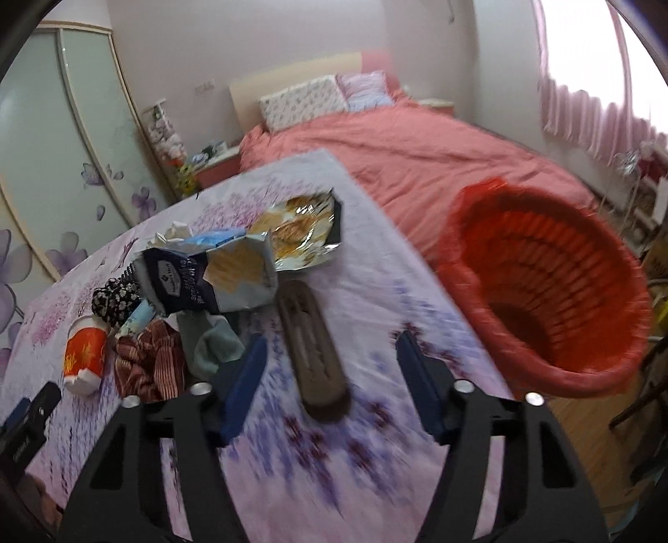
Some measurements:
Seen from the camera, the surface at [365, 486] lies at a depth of 10.1 centimeters.
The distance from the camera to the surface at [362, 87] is 175.1 centimeters.
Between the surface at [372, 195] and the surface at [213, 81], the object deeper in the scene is the surface at [213, 81].
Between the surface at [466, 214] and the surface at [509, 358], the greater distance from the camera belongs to the surface at [466, 214].
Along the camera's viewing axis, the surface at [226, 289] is 17.0 centimeters out.
